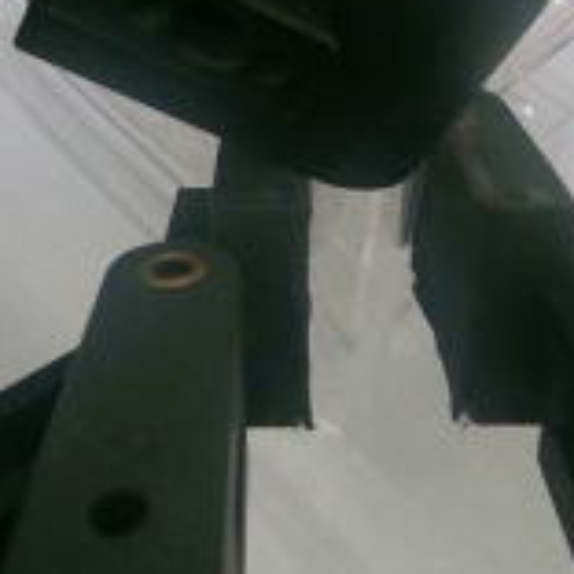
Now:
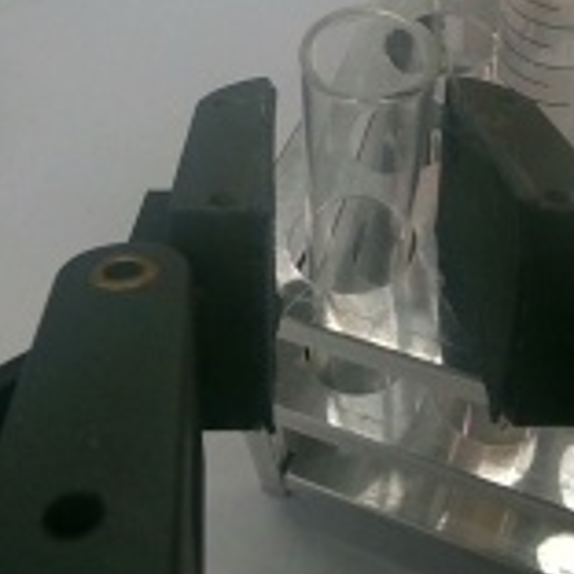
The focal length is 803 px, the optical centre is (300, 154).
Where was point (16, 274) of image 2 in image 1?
out of view
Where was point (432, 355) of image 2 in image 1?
moved
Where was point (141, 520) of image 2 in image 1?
on the gripper
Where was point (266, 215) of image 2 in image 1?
on the gripper
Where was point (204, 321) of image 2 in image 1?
on the gripper
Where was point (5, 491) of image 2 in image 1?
on the gripper
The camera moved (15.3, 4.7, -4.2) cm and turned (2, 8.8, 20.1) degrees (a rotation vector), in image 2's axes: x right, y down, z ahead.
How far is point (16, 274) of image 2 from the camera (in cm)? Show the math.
In image 1: out of view, so can't triangulate
Depth ≈ 21.1 cm
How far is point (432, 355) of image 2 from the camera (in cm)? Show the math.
In image 1: it moved, so can't triangulate
Depth ≈ 9.2 cm
